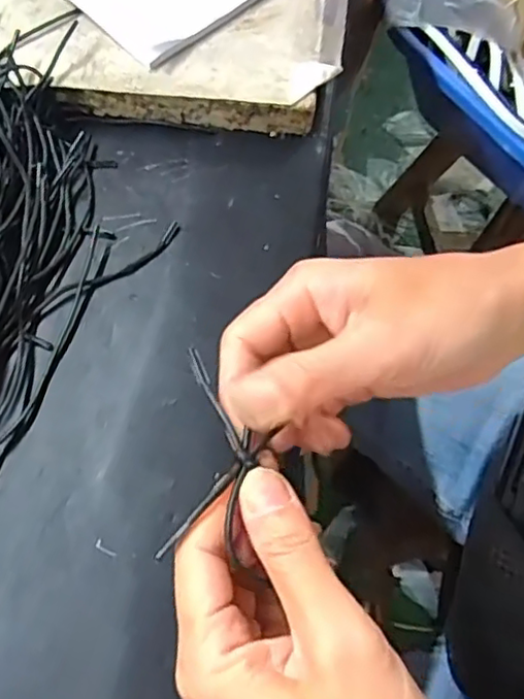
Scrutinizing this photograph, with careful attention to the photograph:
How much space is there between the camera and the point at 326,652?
0.20 metres

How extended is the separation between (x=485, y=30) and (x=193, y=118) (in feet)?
1.16

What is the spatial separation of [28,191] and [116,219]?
52mm

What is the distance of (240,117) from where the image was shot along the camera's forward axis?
373mm

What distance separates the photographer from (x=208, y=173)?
1.195 feet

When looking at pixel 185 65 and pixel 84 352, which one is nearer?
pixel 84 352

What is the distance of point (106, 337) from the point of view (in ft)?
1.06

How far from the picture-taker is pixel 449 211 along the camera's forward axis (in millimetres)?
1195

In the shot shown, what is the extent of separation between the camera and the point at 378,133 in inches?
49.83

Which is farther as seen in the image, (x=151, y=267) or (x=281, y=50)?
(x=281, y=50)

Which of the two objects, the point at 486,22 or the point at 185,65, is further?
the point at 486,22

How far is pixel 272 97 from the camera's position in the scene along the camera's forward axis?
36.0 centimetres

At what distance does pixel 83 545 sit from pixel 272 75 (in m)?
0.28

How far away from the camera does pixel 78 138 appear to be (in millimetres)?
360

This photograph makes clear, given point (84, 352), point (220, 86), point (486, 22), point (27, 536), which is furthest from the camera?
point (486, 22)

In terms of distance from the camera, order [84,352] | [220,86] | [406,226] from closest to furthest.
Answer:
[84,352]
[220,86]
[406,226]

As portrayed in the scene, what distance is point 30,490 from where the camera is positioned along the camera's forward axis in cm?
29.2

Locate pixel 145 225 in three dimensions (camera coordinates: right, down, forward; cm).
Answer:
(-6.7, -7.2, 35.2)

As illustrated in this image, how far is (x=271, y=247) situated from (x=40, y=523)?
18.1cm

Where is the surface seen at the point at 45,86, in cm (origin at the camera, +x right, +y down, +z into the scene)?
(-13.0, -15.8, 35.0)

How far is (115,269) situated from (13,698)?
0.20m

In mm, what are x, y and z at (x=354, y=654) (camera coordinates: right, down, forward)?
(23, 83, 198)

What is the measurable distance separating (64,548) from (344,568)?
728mm
